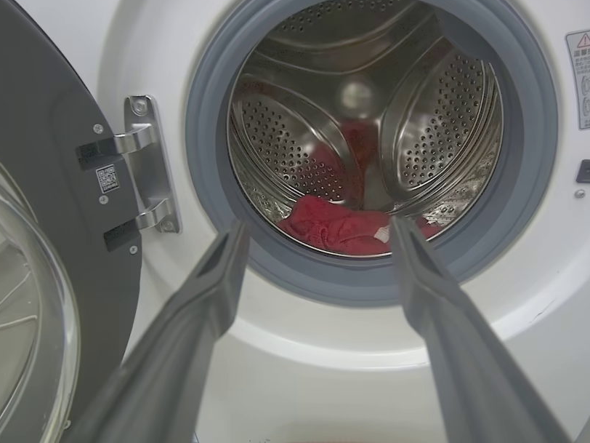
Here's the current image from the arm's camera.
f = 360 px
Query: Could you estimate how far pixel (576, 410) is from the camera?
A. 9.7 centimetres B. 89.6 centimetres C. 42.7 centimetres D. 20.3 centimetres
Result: C.
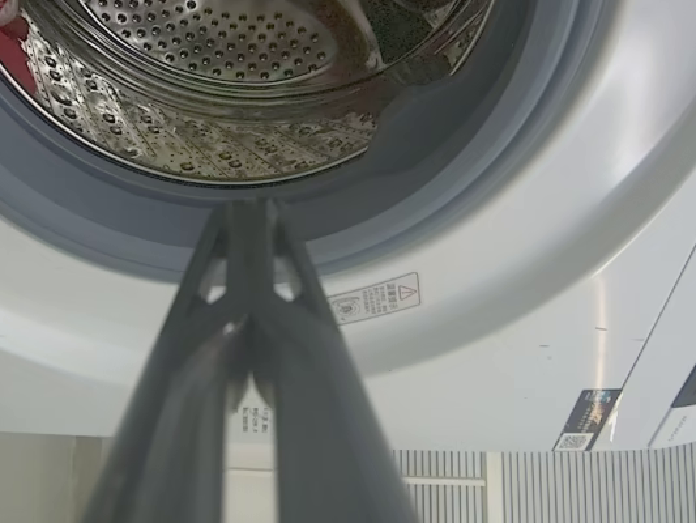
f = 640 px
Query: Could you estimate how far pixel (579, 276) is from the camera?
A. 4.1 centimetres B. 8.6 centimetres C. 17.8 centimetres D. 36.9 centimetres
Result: D.
